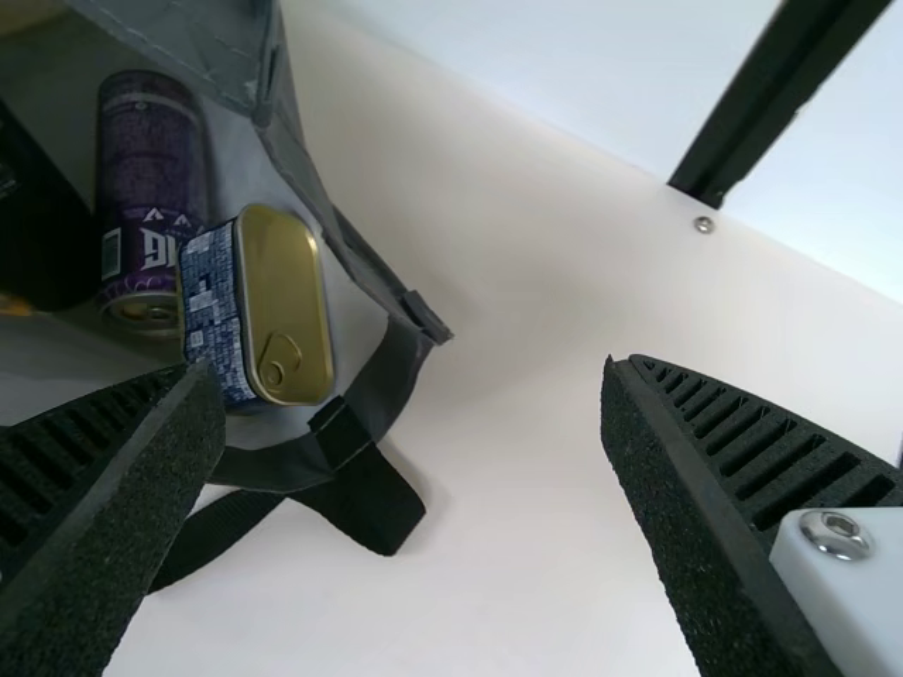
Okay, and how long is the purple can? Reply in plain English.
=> 6.1 inches or so.
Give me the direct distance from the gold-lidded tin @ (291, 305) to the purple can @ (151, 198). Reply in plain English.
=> About 3.7 inches, straight-line.
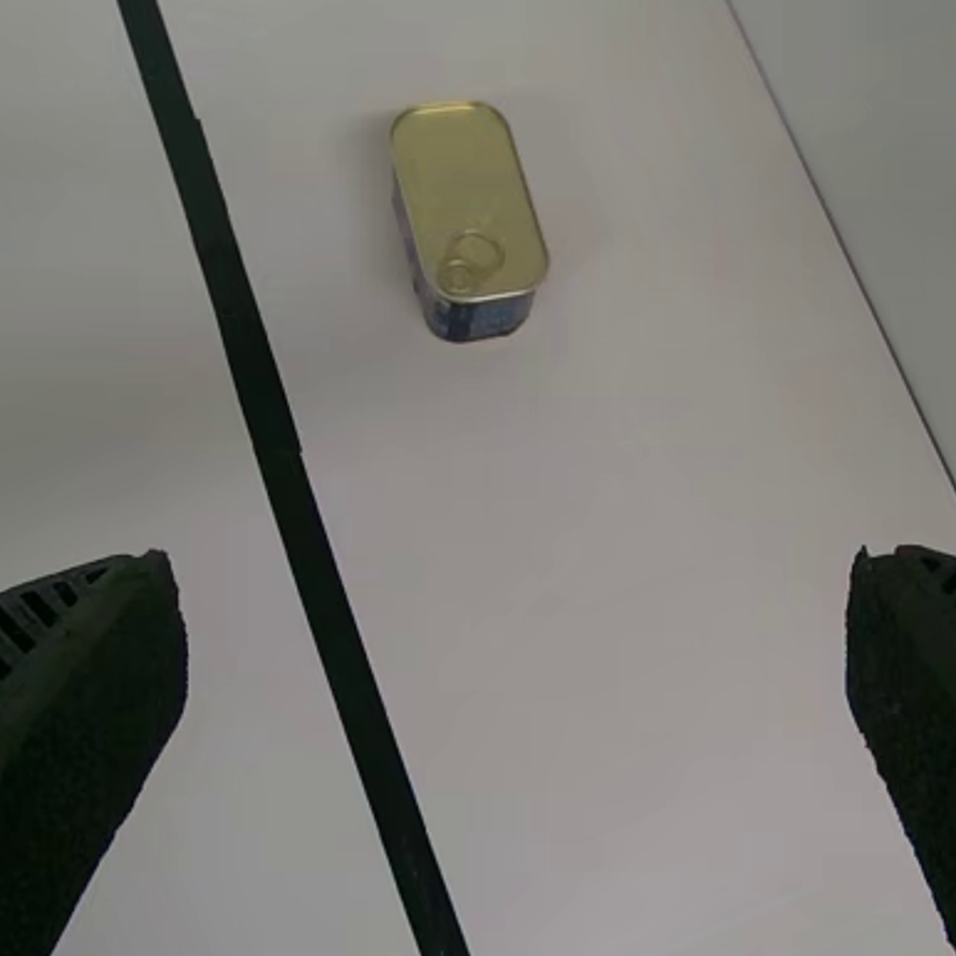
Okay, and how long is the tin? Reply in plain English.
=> 4.2 inches or so.
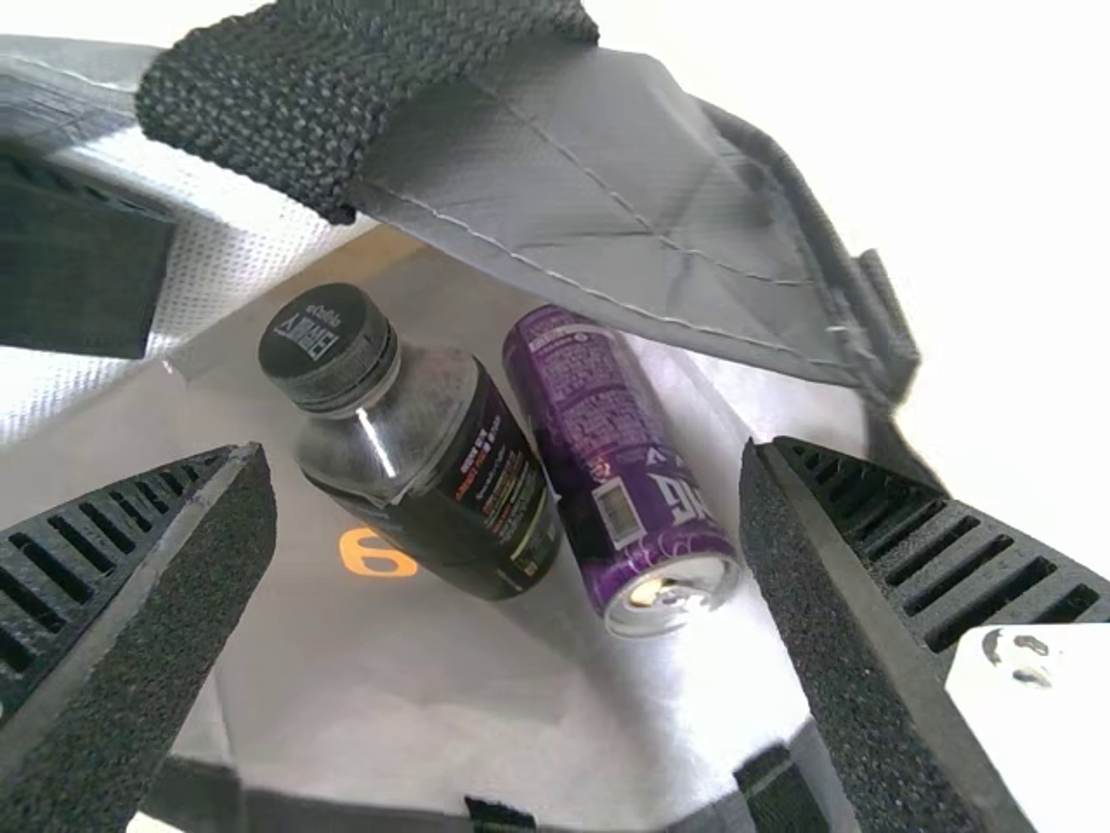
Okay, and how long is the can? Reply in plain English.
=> 6.3 inches or so.
